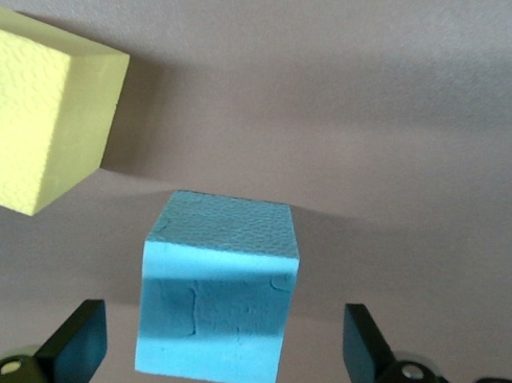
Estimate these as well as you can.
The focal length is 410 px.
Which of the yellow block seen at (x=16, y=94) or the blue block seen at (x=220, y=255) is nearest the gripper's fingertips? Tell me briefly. Closer one's the blue block.
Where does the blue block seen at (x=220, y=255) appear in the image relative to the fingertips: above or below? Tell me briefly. The blue block seen at (x=220, y=255) appears above the fingertips in the image.
